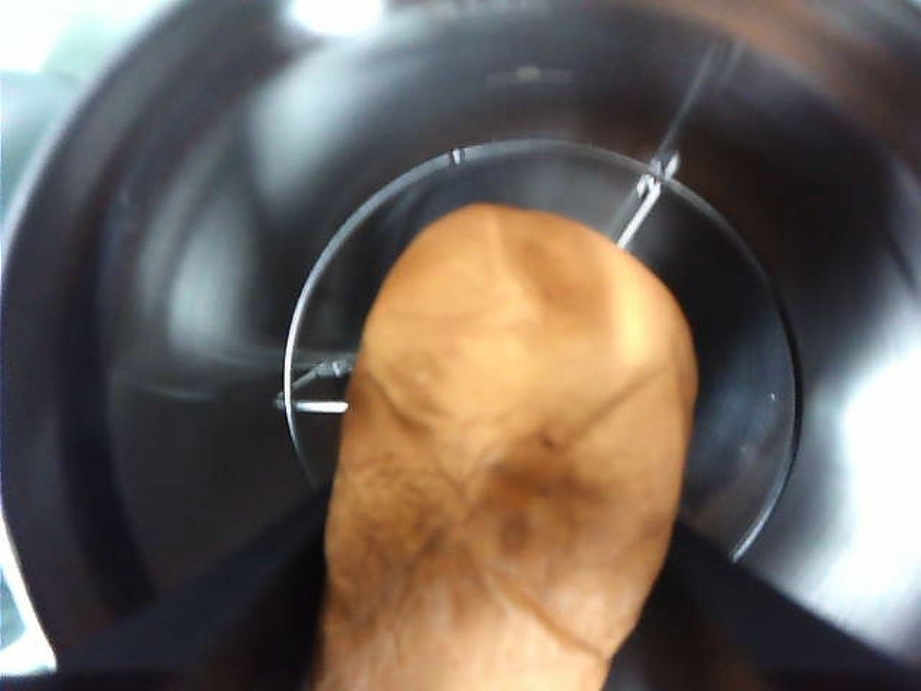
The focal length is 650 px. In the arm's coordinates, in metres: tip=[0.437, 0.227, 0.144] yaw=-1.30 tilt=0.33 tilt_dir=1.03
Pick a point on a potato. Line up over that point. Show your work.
Potato: at (513, 459)
Spot straight below the gripper: (477, 499)
Offset right in the picture ≈ 0.012 m
Offset up in the picture ≈ 0.020 m
Picture right, in the arm's axes = (cos(yaw), sin(yaw)) = (cos(-1.30), sin(-1.30)) = (0.267, -0.964)
Picture up, in the arm's axes = (-sin(yaw), cos(yaw)) = (0.964, 0.267)
Move = offset right · picture right + offset up · picture up = 0.012 · (0.267, -0.964) + 0.020 · (0.964, 0.267) = (0.022, -0.006) m
Goal = tip + move = (0.437, 0.227) + (0.022, -0.006) = (0.459, 0.221) m
Length of the move = √(0.022² + (-0.006)²) = 0.023 m
Lined up before moving (within 0.02 m)? 0.023 ≥ 0.02, so no
